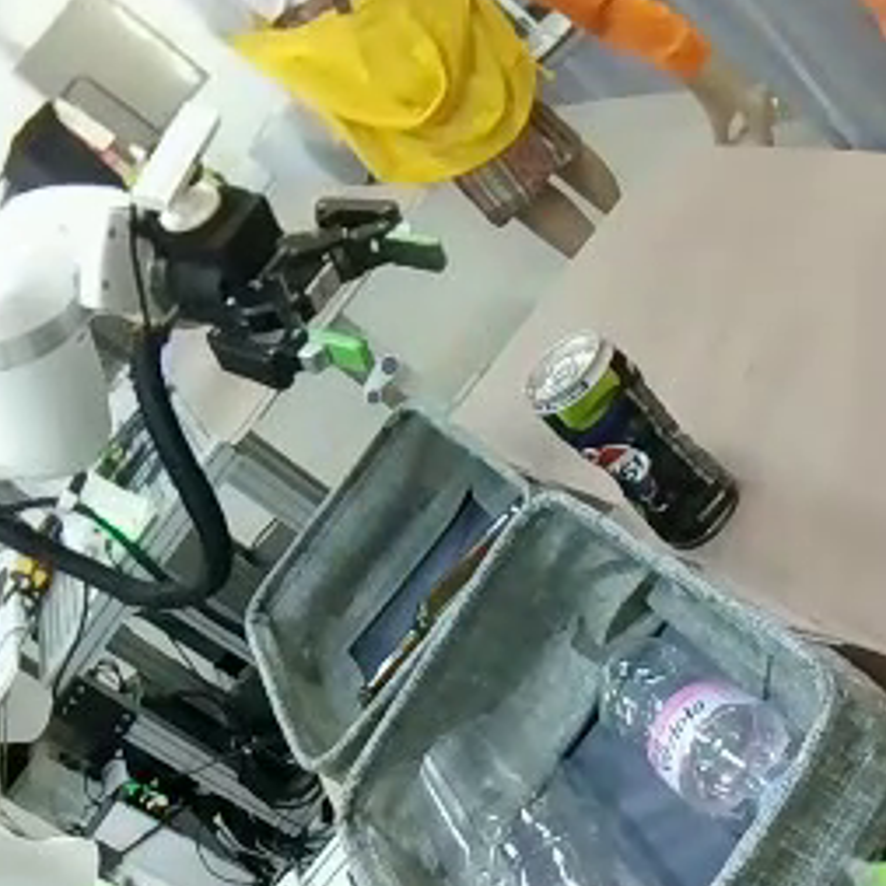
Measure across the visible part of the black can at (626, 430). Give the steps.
Real size ≈ 14.2 cm
Edges: (548, 351), (721, 525)
Apparent size = sqrt((721 - 548)^2 + (525 - 351)^2) = 245 px
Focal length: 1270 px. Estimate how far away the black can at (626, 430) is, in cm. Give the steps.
Depth = focal length * real size / apparent size = 1270 * 14.2 / 245 = 73.6 cm
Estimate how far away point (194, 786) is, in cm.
263.3
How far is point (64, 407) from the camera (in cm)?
82.8
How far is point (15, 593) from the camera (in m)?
2.571
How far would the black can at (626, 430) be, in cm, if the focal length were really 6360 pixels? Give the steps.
Depth = focal length * real size / apparent size = 6360 * 14.2 / 245 = 368.6 cm
